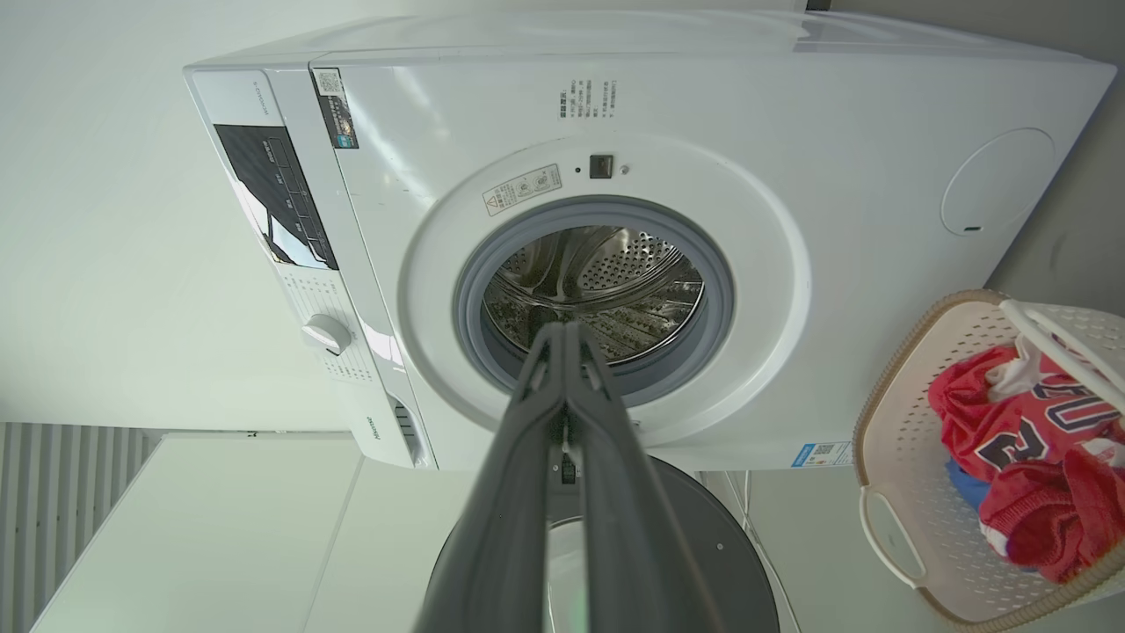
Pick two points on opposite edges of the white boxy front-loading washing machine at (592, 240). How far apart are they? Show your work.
Physical span ≈ 81.7 cm
Endpoints: (260, 240), (1011, 240)
Span in pixels = 1011 - 260 = 751 px
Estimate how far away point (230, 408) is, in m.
1.514
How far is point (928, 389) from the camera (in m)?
0.488
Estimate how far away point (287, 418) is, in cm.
154.2
